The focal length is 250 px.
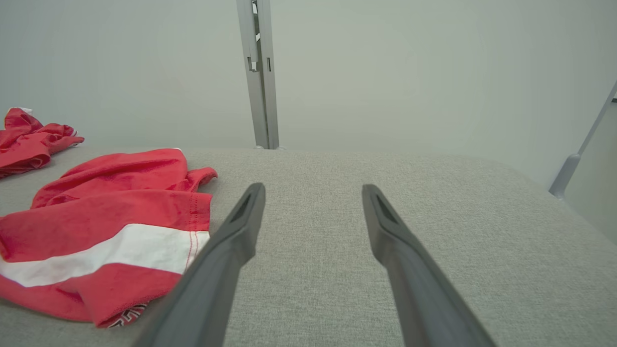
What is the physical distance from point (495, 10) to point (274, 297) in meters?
0.782

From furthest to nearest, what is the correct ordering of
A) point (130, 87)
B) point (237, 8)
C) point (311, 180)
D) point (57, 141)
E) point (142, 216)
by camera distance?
point (130, 87)
point (237, 8)
point (57, 141)
point (311, 180)
point (142, 216)

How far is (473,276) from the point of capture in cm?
22.7

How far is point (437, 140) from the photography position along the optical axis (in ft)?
2.450

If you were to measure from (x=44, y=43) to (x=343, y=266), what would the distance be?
1018 mm

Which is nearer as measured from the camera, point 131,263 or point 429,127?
point 131,263

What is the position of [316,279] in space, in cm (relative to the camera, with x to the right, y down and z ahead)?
(0.8, 9.6, 22.3)

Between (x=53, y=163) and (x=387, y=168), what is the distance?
592 mm

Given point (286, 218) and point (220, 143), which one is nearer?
point (286, 218)

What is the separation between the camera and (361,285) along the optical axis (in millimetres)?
219

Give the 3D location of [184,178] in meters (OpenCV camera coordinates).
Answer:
(-0.154, 0.006, 0.300)

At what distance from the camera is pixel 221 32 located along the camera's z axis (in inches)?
24.65

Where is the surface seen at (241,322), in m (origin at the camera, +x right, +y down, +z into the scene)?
(-0.053, 0.117, 0.192)

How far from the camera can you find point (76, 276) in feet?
0.652

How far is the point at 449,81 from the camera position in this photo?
659 mm

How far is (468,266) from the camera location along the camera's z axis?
0.237 meters

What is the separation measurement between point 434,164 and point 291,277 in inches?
12.61

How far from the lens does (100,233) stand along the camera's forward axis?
0.729 feet

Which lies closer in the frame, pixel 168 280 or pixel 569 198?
pixel 168 280

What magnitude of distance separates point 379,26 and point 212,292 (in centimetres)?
70.1

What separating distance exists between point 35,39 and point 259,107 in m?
0.685

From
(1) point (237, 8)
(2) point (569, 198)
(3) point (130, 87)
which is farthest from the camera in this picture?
(2) point (569, 198)

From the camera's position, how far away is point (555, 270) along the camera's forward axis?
23.4cm
